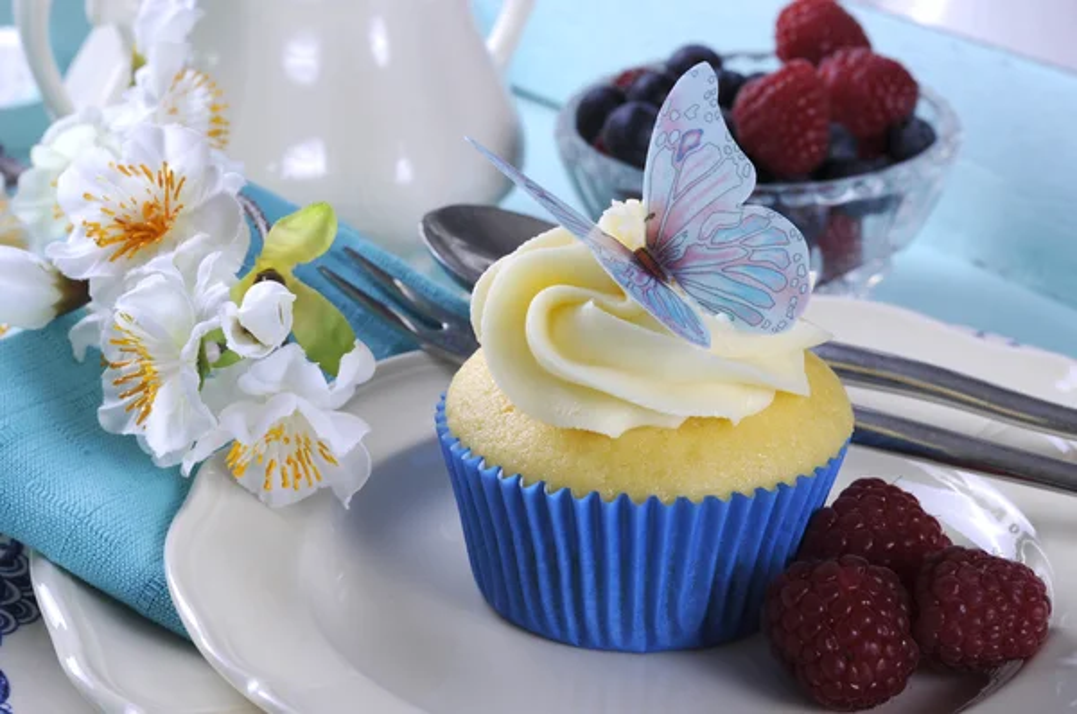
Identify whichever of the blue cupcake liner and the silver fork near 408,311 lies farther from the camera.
The silver fork
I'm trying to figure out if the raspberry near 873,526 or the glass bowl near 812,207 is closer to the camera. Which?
The raspberry
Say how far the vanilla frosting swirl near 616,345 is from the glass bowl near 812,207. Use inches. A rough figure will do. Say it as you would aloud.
Six inches
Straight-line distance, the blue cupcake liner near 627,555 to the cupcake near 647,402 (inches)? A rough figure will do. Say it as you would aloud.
One inch
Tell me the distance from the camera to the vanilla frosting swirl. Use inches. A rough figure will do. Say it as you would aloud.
Fifteen inches
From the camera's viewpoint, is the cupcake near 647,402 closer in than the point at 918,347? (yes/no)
Yes
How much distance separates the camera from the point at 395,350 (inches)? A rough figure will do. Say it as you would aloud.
Eighteen inches
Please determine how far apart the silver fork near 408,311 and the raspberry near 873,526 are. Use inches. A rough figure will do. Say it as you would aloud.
Five inches
